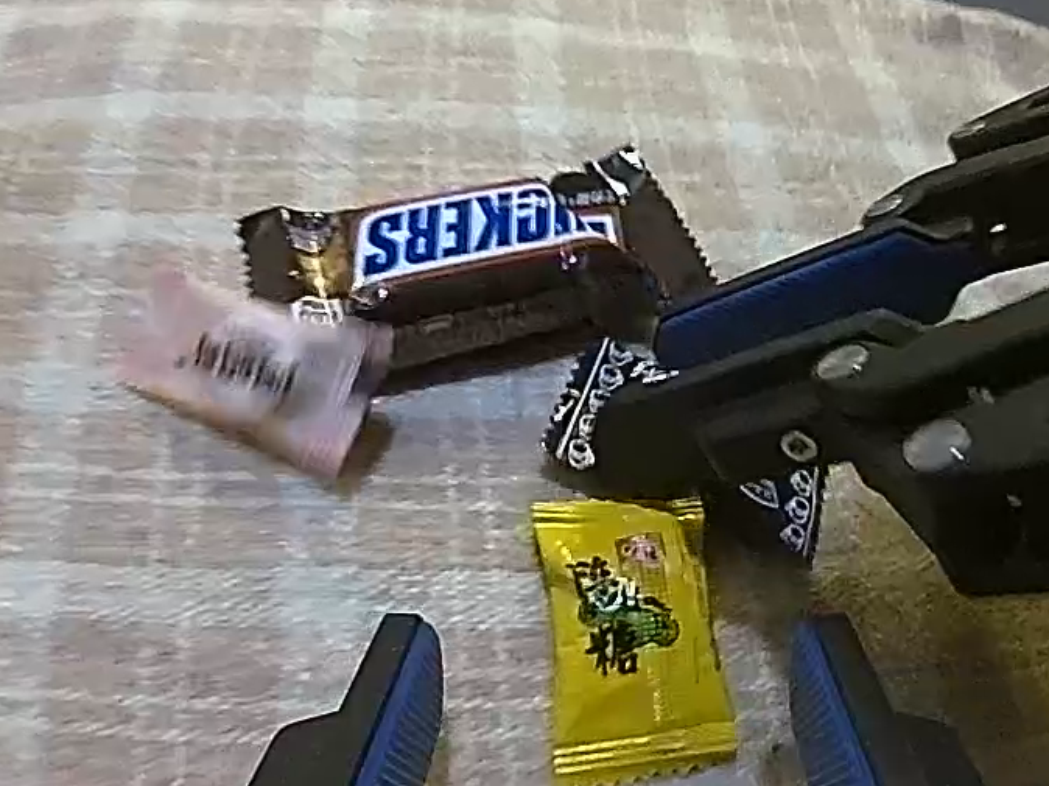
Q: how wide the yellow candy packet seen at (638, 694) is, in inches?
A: 1.0 inches
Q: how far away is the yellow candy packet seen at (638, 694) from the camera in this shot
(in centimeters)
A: 13.9 centimeters
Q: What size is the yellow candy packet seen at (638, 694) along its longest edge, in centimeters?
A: 4.3 centimeters
